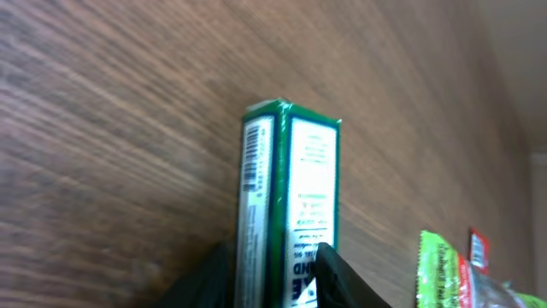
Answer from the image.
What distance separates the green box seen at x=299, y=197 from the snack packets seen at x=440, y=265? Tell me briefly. About 18.1 cm apart.
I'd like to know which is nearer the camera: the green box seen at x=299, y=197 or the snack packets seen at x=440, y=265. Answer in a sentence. The green box sits closer.
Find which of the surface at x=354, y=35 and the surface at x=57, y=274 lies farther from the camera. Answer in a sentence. That would be the surface at x=354, y=35.
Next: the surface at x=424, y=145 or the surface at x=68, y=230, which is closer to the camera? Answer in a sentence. The surface at x=68, y=230 is in front.
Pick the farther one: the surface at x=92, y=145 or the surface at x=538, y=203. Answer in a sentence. That's the surface at x=538, y=203.
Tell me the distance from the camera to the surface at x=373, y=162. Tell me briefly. Maybe 17.9 cm.
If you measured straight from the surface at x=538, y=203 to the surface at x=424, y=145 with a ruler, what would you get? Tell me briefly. Around 58.2 cm.
